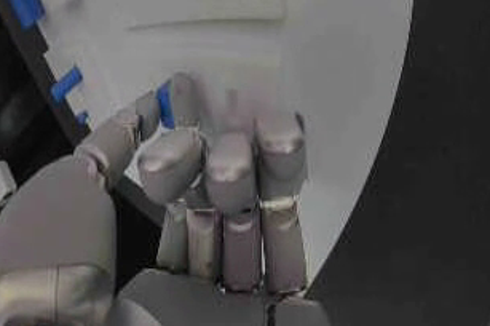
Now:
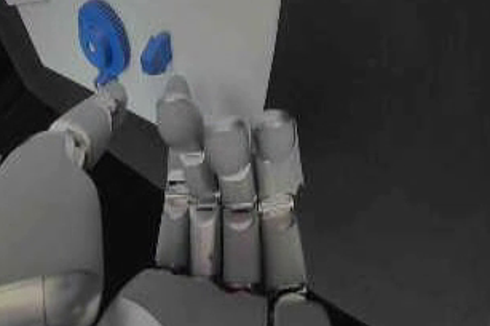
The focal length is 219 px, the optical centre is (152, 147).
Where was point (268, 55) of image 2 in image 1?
[331, 247]
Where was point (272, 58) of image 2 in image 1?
[333, 248]
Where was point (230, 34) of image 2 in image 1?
[305, 232]
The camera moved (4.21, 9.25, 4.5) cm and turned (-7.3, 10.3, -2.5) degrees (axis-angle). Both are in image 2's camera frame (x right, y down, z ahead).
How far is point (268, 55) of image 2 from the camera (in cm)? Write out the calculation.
Same point in image 1: (331, 247)
Lens distortion: too large to triangulate
Depth ≈ 11.4 cm
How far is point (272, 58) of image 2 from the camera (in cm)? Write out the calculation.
Same point in image 1: (333, 248)
Lens distortion: too large to triangulate
Depth ≈ 11.5 cm
